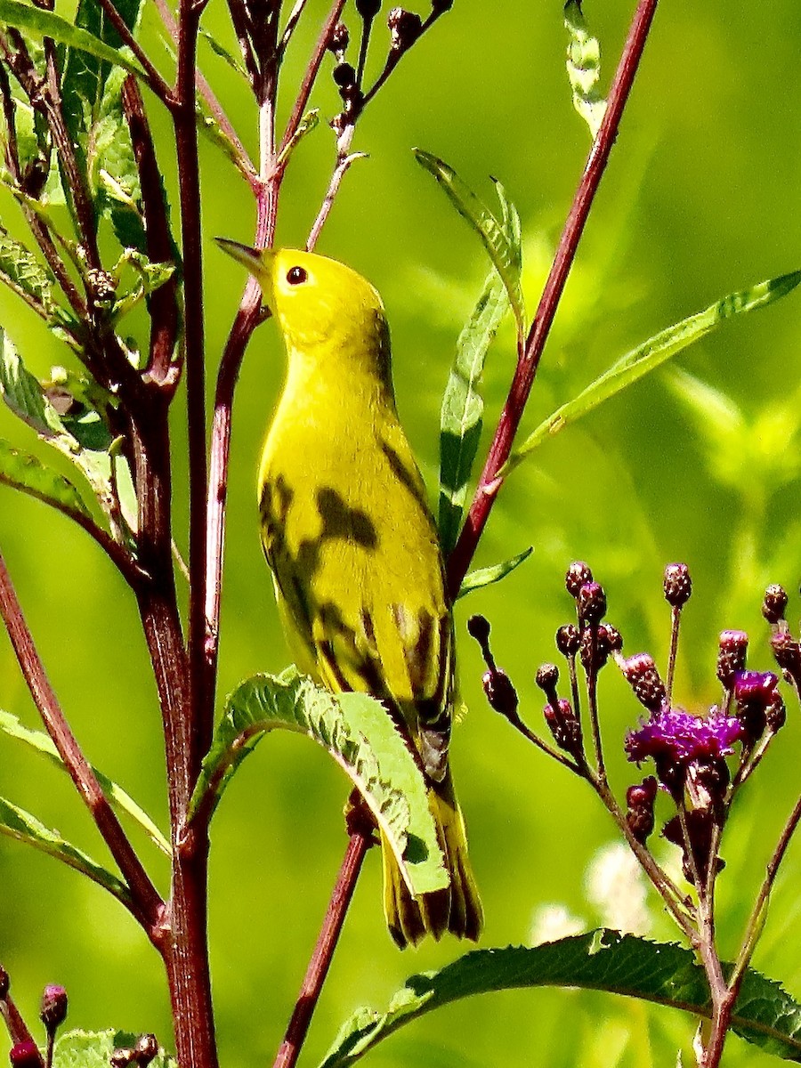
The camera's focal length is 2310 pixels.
Query: Please compute the straight-line distance between the narrow lance-shaped leaf at <468, 390> and the purple ironweed flower at <683, 737>.
Result: roughly 73 mm
Query: For this image, determine the depth of the narrow lance-shaped leaf at <468, 390>.
Result: roughly 381 mm
Query: Say the depth of the purple ironweed flower at <683, 737>.
Result: roughly 343 mm
